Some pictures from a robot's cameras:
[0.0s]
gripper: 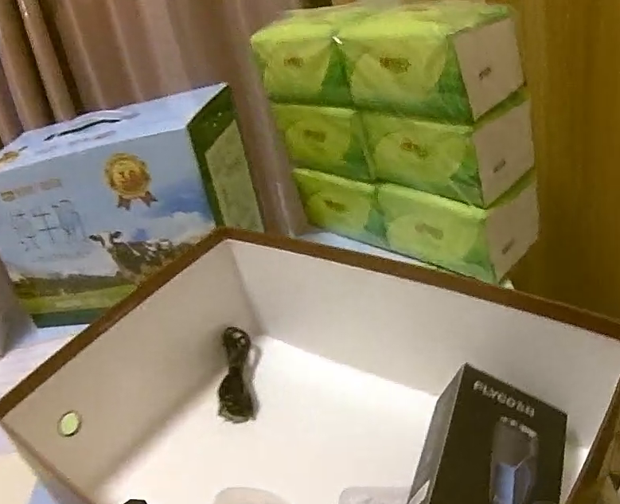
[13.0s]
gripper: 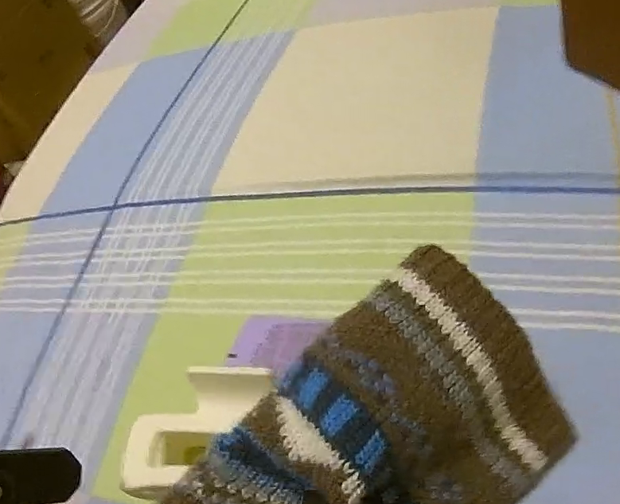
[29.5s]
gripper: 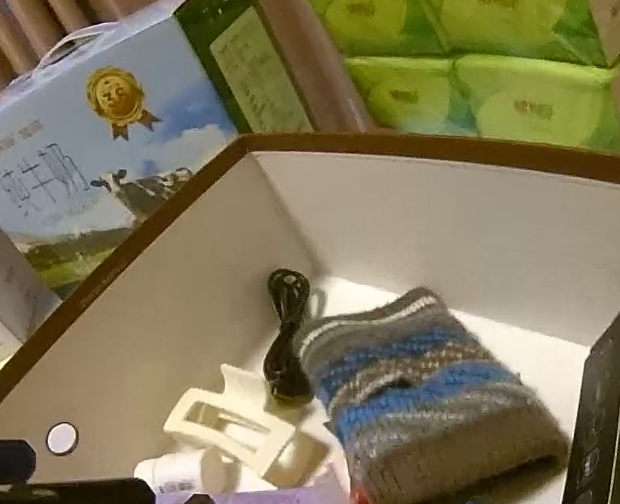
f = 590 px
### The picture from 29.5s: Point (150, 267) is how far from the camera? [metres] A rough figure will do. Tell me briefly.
0.32 m or so.

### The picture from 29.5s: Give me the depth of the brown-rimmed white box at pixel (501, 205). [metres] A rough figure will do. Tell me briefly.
Depth: 0.25 m.

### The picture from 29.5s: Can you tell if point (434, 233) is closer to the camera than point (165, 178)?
yes

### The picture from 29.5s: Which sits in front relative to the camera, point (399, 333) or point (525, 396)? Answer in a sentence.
Point (525, 396) sits closer.

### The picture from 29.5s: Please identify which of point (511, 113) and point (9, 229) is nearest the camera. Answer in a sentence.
Point (511, 113) is in front.

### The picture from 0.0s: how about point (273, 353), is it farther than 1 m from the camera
no

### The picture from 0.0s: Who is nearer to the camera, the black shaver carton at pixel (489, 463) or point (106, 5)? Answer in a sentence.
It looks like the black shaver carton at pixel (489, 463) is nearer.

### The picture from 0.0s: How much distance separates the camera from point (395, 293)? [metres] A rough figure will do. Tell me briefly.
0.41 m, roughly.

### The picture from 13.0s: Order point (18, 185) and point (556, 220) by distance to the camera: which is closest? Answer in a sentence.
The nearer one is point (556, 220).

